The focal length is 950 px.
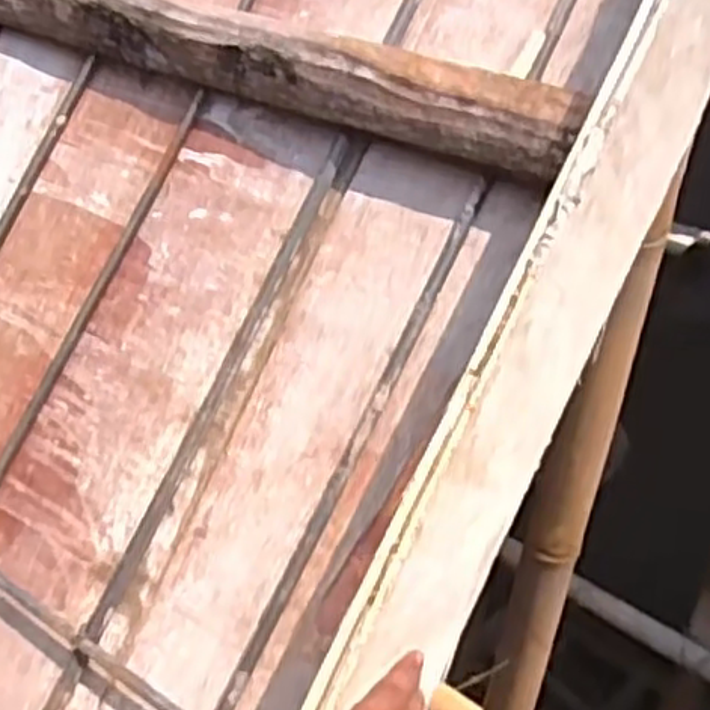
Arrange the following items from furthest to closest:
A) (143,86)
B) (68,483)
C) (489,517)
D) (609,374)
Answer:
(609,374)
(143,86)
(68,483)
(489,517)

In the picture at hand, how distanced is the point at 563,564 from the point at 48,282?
2.787 ft

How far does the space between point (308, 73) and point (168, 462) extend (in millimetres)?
309

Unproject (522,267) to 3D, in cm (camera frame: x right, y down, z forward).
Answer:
(9.1, -4.8, 52.7)

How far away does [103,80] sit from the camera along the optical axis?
2.765ft

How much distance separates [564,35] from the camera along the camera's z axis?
674 millimetres

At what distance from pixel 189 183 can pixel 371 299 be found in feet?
0.668

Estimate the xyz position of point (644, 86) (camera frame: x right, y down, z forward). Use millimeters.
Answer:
(167, -156, 557)

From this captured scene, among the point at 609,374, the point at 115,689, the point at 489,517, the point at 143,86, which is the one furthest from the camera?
the point at 609,374

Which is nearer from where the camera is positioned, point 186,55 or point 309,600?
point 309,600

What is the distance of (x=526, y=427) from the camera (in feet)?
1.957

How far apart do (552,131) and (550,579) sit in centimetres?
92.2

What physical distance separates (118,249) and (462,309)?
0.311 metres

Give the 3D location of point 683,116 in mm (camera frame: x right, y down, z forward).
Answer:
(216, -158, 638)

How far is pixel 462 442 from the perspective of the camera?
20.42 inches

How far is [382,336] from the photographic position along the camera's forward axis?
26.60 inches

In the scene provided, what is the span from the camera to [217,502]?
0.688 metres

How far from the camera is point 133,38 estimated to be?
80.7 centimetres

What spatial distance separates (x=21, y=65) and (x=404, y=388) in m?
0.538

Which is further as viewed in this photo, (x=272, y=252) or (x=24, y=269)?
(x=24, y=269)

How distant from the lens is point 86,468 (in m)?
0.747

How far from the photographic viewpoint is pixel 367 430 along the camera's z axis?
2.130ft
